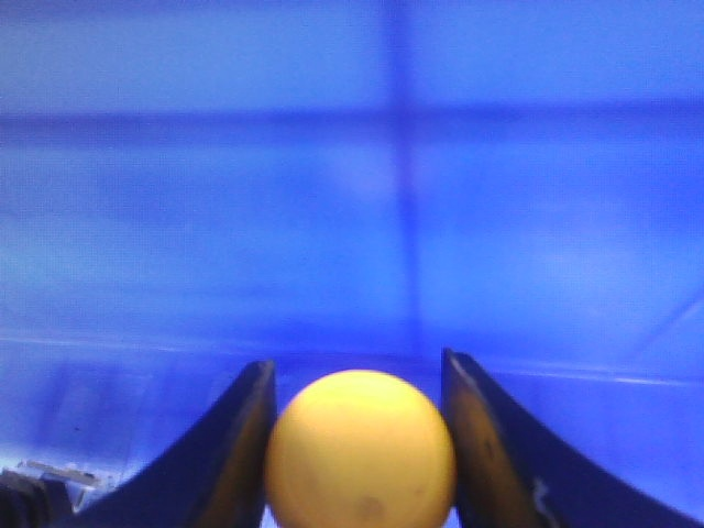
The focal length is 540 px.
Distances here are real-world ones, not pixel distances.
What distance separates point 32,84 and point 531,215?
96 millimetres

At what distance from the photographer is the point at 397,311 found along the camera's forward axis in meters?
0.168

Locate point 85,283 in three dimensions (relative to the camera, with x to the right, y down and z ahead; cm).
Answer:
(-8.3, 1.0, 17.1)

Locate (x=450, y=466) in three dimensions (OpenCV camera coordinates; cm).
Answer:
(1.9, 4.0, 10.1)

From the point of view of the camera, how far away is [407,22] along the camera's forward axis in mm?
74

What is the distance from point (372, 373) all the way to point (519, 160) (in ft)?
0.168

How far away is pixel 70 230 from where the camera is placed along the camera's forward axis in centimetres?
13.9

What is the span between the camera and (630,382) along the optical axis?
18.3 cm

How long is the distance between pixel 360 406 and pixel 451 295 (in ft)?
0.190

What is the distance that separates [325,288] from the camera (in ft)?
0.518

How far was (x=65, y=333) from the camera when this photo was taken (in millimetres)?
214

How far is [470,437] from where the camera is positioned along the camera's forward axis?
93 millimetres

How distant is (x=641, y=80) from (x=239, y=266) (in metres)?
0.106

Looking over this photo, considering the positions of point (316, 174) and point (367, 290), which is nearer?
point (316, 174)

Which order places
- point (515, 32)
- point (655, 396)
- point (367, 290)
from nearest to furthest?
point (515, 32) < point (367, 290) < point (655, 396)

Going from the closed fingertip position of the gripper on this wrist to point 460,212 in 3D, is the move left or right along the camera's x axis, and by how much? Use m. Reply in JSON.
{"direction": "right", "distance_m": 0.021}

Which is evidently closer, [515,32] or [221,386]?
[515,32]

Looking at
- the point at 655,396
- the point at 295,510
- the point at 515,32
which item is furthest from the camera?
the point at 655,396

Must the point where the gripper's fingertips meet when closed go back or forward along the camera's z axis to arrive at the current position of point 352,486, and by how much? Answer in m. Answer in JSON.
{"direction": "back", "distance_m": 0.019}

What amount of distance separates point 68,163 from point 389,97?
0.069m

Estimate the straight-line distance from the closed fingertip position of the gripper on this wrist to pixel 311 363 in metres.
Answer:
0.085

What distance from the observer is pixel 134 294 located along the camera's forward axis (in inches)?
6.87

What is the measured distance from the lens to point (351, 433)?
10.2cm

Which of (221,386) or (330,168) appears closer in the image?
(330,168)

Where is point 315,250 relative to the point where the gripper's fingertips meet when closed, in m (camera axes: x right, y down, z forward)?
(-0.011, -0.032, 0.021)

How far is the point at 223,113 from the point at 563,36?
54 mm

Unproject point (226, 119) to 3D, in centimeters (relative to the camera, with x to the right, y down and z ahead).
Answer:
(-2.1, -2.3, 9.5)
